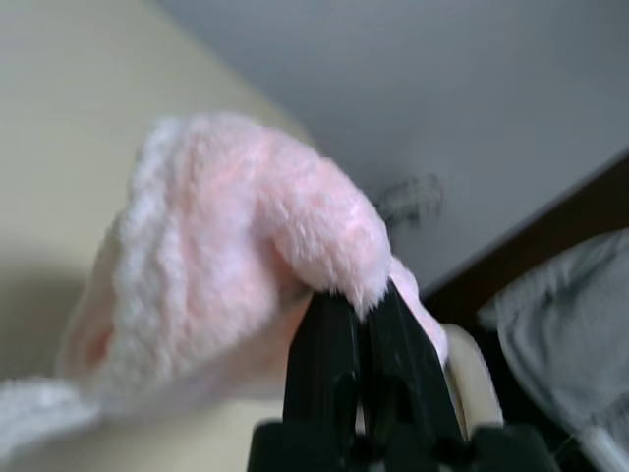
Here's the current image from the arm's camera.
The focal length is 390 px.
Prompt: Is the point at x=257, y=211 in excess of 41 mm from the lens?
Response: yes

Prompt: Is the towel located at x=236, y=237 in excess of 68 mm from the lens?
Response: yes

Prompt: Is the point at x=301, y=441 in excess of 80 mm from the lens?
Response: no

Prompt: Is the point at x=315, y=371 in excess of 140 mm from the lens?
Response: no

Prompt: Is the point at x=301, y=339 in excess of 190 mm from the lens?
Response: no

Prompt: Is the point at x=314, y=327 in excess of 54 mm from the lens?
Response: yes

